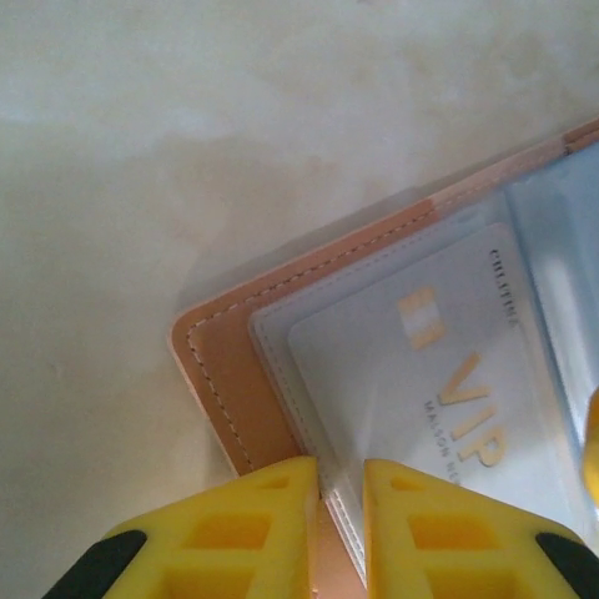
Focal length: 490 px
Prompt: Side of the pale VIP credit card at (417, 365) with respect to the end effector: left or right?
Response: right

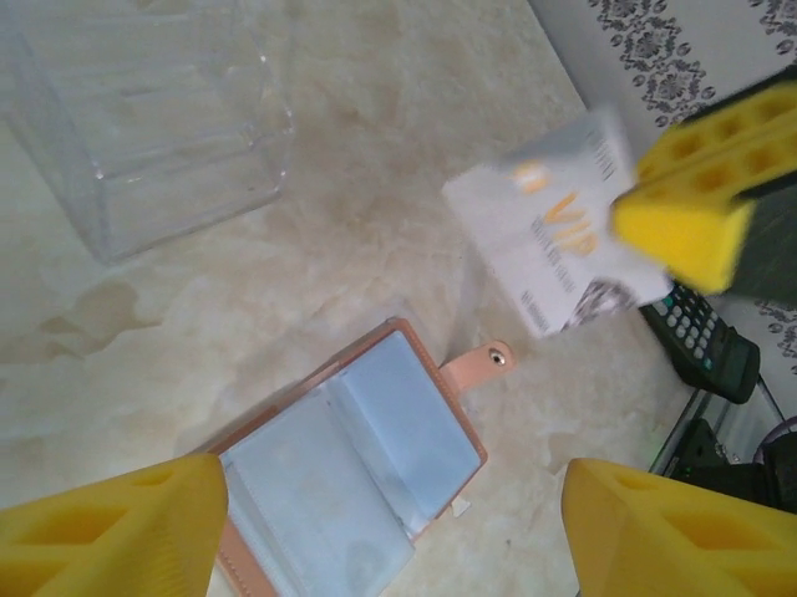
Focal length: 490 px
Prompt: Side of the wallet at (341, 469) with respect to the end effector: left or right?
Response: left

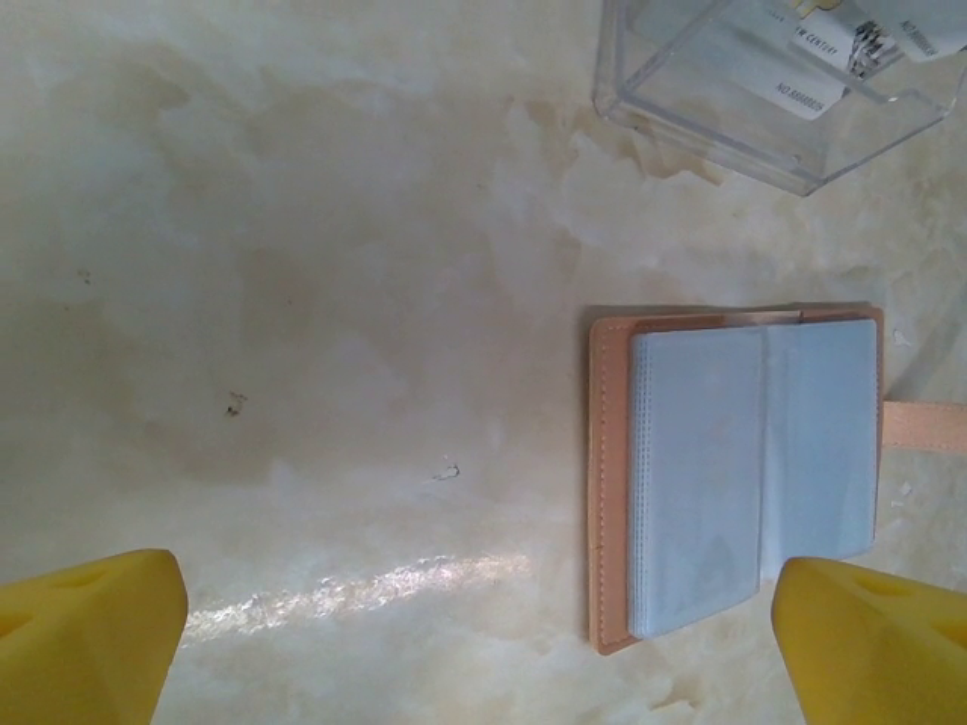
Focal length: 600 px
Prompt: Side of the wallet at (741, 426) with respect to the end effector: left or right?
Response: right

